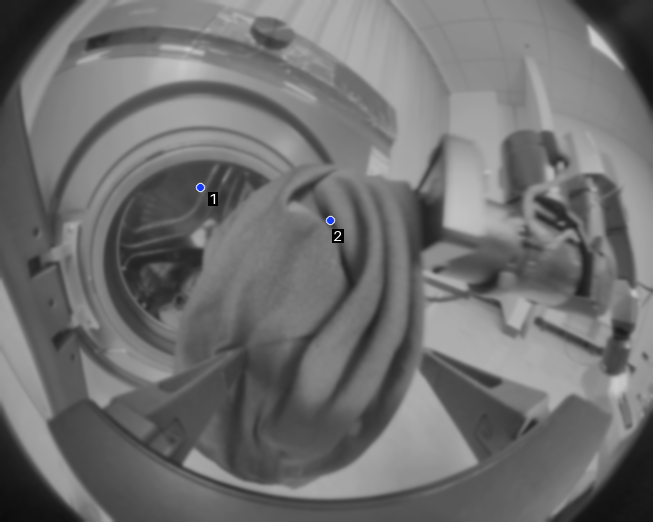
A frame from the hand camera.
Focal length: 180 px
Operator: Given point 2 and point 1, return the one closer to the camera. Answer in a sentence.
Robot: Of point 1 and point 2, the one nearer the lens is point 2.
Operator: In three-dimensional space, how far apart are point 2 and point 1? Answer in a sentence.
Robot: Measured in 3D, the distance from point 2 to point 1 is 0.461 m.
